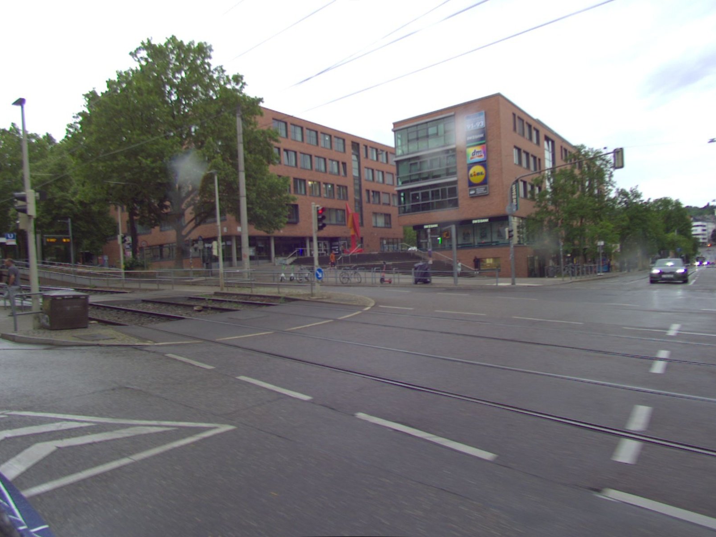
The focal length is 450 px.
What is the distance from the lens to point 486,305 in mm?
12862

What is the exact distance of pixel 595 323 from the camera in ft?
29.2

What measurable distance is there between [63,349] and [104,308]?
9639mm

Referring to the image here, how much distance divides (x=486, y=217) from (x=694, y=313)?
35469mm

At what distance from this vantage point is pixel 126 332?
31.7 feet

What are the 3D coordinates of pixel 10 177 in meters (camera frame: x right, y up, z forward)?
(-41.04, 10.40, 52.67)

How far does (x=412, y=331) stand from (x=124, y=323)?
298 inches

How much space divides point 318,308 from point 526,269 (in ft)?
130

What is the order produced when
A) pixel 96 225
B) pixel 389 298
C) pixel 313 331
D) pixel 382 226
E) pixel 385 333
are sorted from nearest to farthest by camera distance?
pixel 385 333 < pixel 313 331 < pixel 389 298 < pixel 96 225 < pixel 382 226

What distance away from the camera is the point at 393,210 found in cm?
7212

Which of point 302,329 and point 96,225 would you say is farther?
point 96,225

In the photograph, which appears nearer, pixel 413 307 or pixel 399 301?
pixel 413 307

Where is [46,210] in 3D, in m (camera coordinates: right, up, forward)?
(-32.91, 5.99, 47.10)

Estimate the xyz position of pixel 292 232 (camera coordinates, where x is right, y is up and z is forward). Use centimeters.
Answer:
(-790, 425, 5424)

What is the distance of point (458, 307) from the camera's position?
40.8 ft

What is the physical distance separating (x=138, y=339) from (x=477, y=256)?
1606 inches

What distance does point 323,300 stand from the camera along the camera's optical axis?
14561 mm

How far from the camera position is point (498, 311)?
1128 centimetres

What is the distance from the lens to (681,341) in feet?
22.8

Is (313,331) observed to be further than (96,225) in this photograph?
No

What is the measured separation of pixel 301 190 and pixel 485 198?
2373 centimetres

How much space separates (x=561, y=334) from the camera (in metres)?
7.96

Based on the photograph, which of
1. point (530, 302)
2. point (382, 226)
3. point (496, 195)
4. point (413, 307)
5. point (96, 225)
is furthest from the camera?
point (382, 226)
